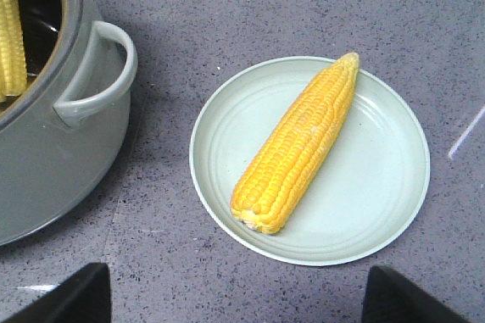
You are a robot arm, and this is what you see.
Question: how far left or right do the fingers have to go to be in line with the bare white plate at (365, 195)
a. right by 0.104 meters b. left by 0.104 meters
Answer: a. right by 0.104 meters

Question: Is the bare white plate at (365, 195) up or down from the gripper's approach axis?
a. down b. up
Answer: a. down

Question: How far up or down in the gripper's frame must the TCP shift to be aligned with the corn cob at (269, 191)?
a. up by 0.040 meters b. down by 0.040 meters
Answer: b. down by 0.040 meters

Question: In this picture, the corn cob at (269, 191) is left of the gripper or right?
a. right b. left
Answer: a. right

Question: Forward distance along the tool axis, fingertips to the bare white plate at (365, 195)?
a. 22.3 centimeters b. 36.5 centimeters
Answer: a. 22.3 centimeters

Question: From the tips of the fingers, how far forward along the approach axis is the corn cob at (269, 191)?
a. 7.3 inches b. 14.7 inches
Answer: a. 7.3 inches

